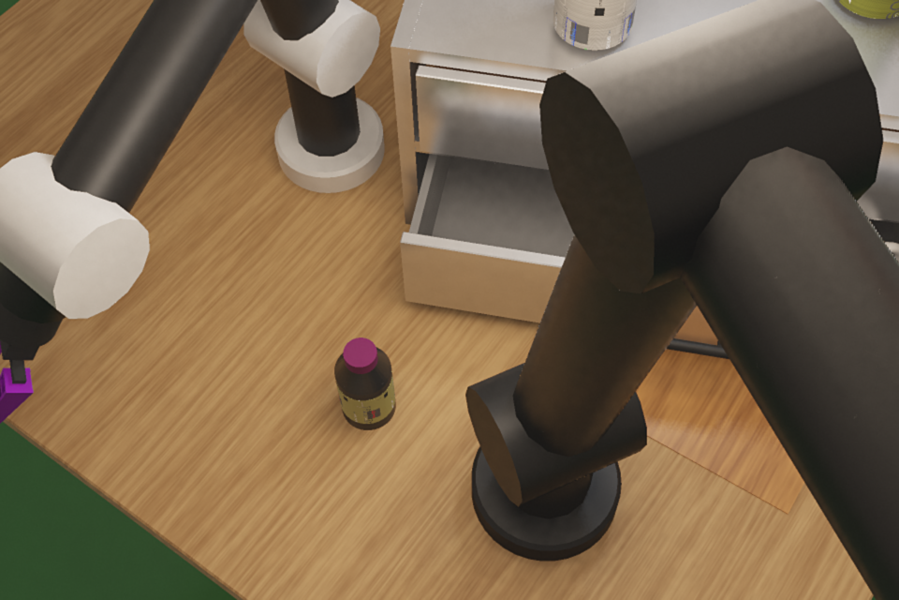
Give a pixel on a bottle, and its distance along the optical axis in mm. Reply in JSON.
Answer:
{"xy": [365, 384], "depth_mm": 1040}

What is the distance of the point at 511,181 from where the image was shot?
4.047ft

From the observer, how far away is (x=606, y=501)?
103.0 centimetres

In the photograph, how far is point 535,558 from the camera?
103.1 centimetres

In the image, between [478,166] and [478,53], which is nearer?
[478,53]

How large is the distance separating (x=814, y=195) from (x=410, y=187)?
0.732 m

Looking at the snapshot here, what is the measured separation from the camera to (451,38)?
3.304 feet

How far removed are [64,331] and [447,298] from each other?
388mm

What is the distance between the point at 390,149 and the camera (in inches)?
50.55

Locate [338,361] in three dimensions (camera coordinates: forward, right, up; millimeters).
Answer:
(1056, -101, -56)

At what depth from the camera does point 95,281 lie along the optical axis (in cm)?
86.9

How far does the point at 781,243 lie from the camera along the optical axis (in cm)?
46.1

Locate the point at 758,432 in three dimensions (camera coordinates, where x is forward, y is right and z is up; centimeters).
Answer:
(109.9, 29.3, -12.5)

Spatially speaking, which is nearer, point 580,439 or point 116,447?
point 580,439

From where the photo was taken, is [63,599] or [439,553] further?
[63,599]

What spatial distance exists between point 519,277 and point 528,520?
0.223 metres

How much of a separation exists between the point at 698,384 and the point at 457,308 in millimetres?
246

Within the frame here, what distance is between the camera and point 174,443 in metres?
1.104
